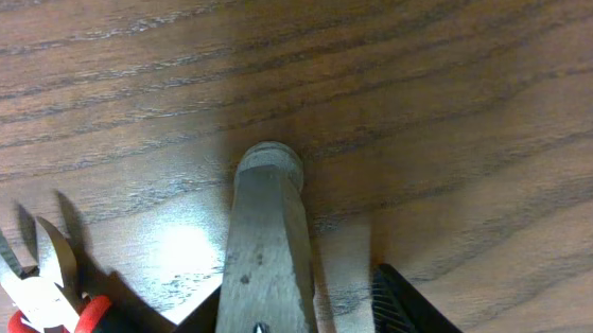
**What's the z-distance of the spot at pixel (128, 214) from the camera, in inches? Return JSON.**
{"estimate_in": 3.6}

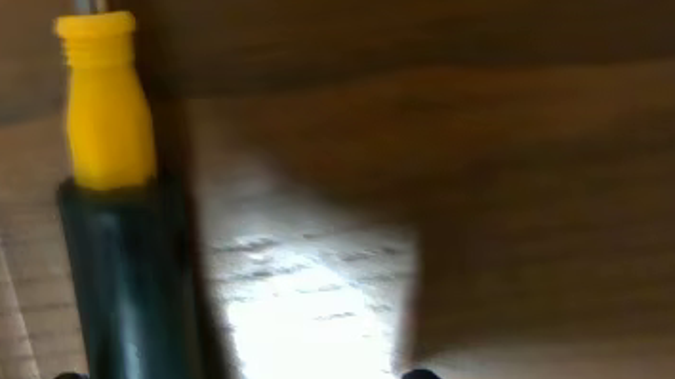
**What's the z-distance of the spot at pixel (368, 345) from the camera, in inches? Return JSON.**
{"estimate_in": 4.1}

